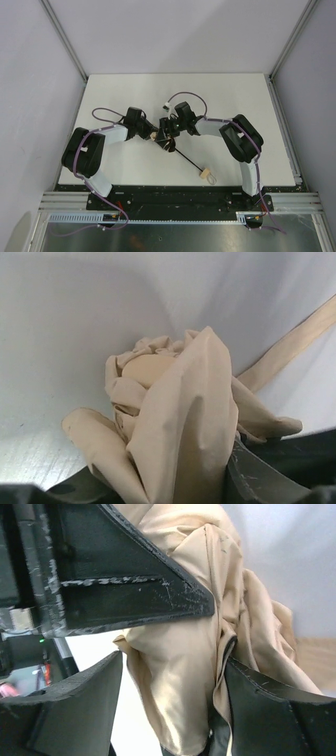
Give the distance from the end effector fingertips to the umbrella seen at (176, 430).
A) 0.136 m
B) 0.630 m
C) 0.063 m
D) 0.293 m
C
